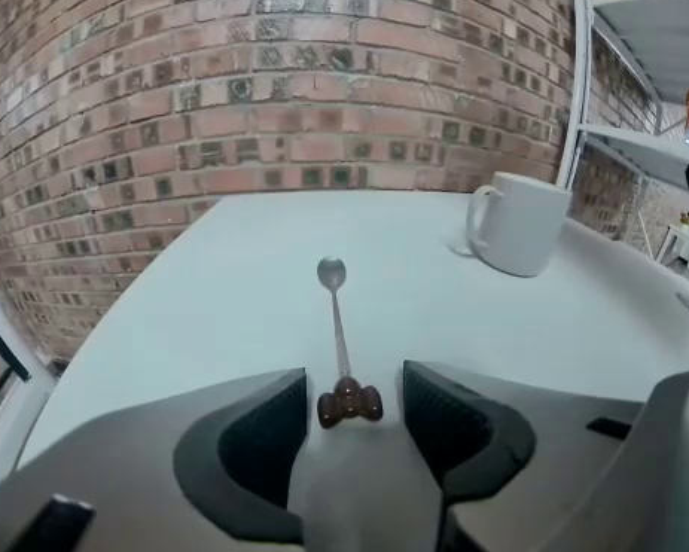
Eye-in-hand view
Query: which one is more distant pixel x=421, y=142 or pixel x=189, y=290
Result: pixel x=421, y=142
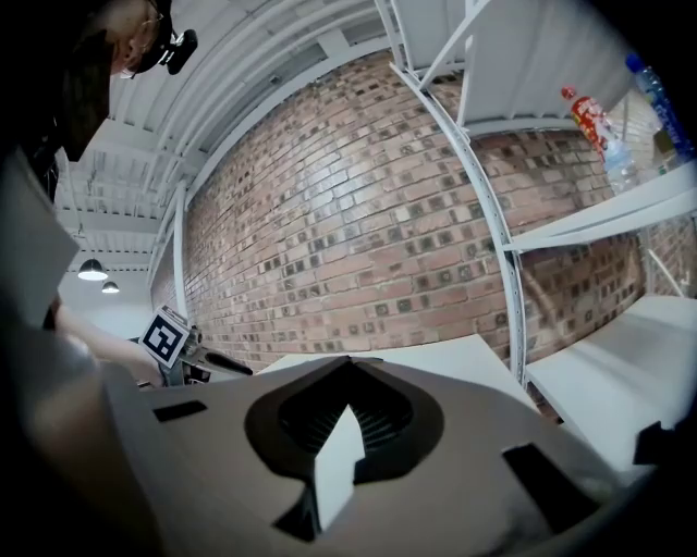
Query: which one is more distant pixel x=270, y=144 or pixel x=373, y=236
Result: pixel x=270, y=144
